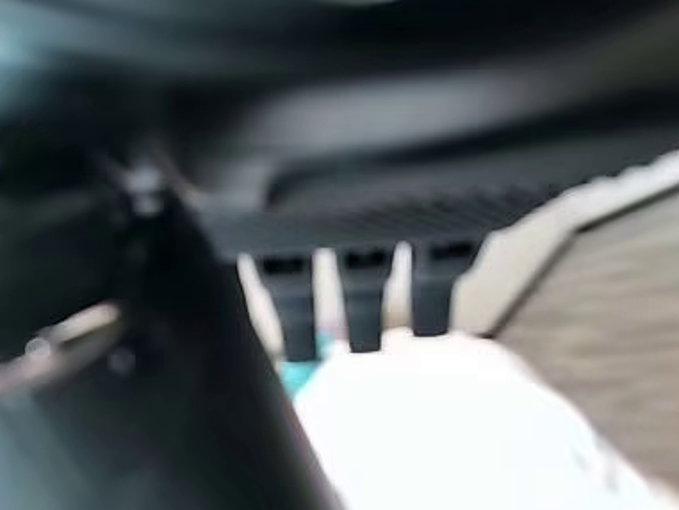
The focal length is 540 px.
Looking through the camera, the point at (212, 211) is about 75 mm away.
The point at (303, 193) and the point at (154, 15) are 23 mm apart.
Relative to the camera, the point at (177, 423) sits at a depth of 67 mm.
